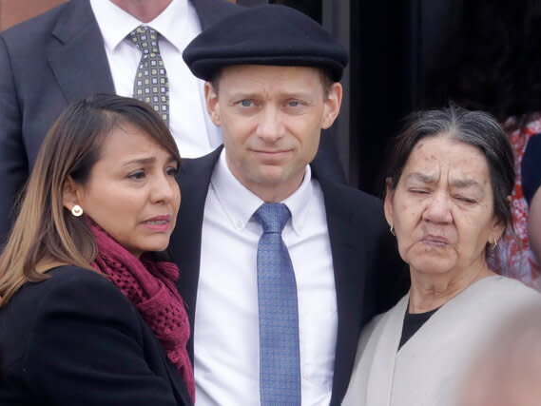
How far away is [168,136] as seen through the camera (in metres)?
4.47

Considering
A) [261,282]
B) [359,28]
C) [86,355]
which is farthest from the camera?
[359,28]

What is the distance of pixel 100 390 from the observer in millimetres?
3653

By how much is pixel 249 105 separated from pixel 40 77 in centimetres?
71

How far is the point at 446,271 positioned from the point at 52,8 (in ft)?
6.71

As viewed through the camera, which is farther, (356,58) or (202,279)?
(356,58)

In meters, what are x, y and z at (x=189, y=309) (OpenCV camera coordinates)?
(-0.21, 0.27, 4.70)

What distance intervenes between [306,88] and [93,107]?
2.56 ft

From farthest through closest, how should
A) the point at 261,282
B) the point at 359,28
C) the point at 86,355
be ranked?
the point at 359,28 > the point at 261,282 > the point at 86,355

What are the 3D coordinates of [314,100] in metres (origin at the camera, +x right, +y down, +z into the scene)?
(0.12, -0.28, 4.99)

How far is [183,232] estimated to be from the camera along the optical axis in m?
4.89

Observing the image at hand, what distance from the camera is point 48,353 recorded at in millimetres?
3577

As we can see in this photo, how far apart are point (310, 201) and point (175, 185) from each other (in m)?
0.78

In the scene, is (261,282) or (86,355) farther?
(261,282)

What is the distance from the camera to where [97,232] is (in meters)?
4.20

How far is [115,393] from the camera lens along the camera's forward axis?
366 centimetres

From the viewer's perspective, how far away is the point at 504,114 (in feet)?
20.4

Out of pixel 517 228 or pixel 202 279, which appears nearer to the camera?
pixel 202 279

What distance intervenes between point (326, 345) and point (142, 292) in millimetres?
865

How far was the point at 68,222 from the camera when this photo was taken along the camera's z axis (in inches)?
164

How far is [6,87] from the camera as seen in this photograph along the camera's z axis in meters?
5.24

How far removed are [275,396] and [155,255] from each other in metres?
0.47

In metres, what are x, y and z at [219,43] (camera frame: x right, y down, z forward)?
(-0.14, -0.43, 4.93)
